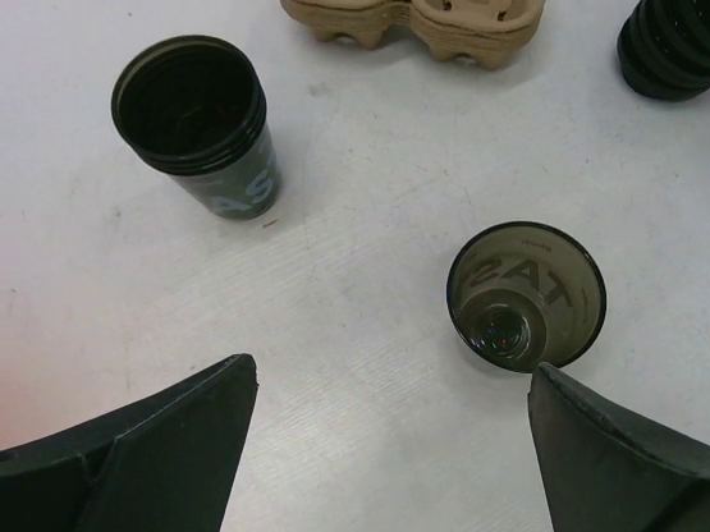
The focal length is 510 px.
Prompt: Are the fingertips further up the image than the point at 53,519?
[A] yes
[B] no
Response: A

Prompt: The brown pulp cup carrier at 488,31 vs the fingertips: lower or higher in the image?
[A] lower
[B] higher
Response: B

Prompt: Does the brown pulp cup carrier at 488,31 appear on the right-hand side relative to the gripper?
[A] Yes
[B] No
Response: A

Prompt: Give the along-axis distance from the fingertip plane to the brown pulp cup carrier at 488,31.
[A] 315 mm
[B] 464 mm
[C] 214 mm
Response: A

